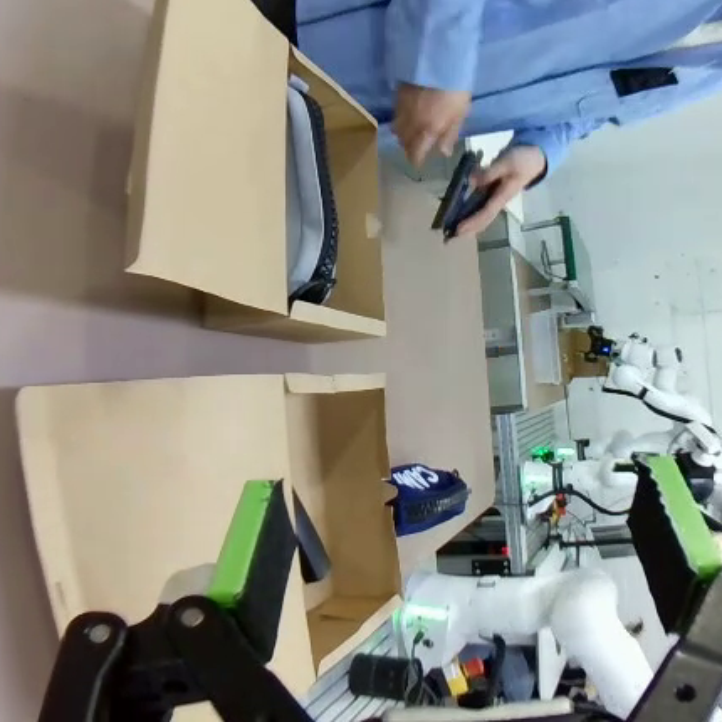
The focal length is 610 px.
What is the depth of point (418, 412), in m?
0.894
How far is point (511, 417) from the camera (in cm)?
218.1
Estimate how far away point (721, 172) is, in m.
3.436
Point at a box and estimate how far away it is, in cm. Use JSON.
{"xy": [148, 489], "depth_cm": 32.6}
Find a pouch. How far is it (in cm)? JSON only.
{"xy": [429, 496], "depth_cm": 76.1}
